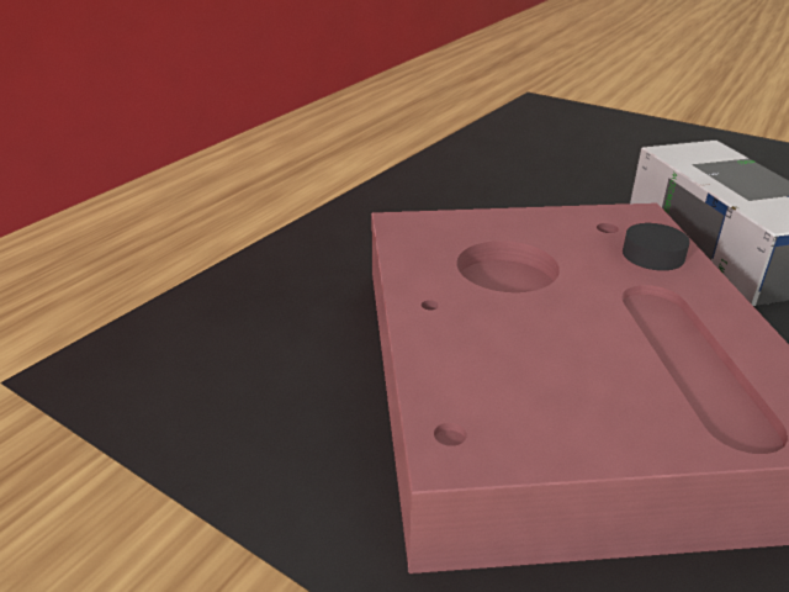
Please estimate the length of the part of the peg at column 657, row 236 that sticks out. About 9 mm
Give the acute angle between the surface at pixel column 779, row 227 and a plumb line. About 89 deg
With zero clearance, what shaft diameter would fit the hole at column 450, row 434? About 10 mm
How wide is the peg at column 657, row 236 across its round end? About 27 mm
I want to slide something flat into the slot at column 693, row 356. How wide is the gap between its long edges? About 26 mm
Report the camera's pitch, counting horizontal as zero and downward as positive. About 33 deg
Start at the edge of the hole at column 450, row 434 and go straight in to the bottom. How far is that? About 3 mm
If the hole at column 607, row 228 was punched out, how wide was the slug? About 11 mm
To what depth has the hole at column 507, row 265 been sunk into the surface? About 10 mm
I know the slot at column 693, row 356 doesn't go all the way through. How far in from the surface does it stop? About 5 mm
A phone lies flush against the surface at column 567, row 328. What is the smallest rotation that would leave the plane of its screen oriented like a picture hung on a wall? About 90 deg
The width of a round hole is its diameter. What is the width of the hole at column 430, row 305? About 7 mm
